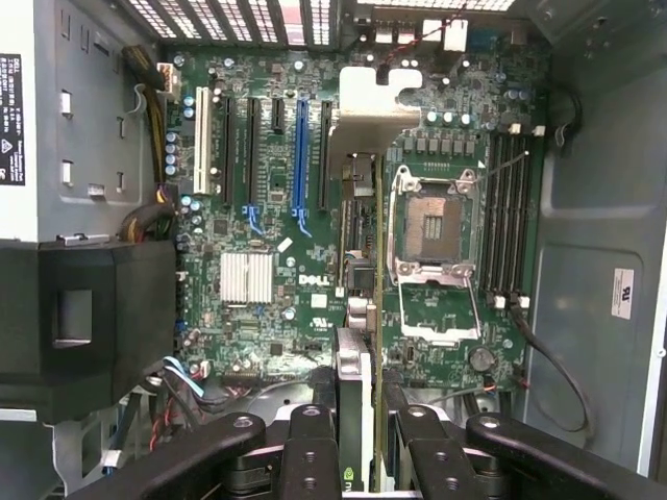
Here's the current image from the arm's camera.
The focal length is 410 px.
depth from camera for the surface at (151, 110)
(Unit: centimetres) Approximately 32.3 centimetres.
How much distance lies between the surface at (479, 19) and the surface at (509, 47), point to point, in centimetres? Straight line: 3.9 centimetres.
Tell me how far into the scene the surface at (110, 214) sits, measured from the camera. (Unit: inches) Somewhere near 11.1 inches.
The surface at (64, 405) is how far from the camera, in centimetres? That's 22.9 centimetres.
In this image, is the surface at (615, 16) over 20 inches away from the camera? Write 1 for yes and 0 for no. 0
